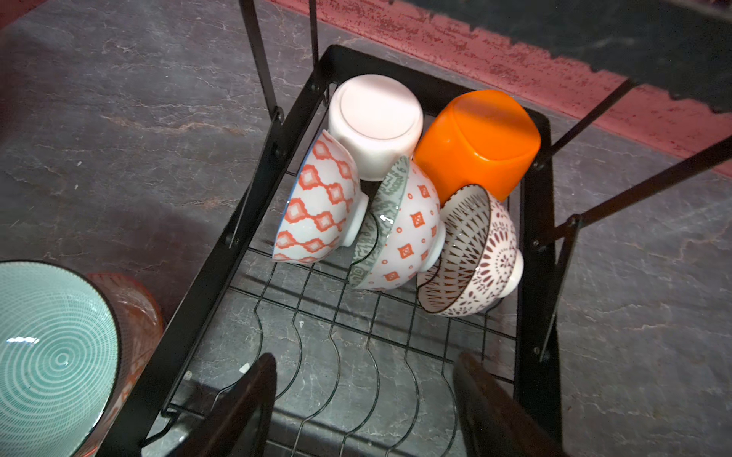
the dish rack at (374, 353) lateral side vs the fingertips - right
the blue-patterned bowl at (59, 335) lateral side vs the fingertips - left
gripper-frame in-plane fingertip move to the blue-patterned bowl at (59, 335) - 19.8 centimeters to the left and 5.2 centimeters down
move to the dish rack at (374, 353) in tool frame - 1.5 centimeters to the right, 13.0 centimeters down and 10.6 centimeters forward
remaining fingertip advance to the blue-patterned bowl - 6.0 centimeters
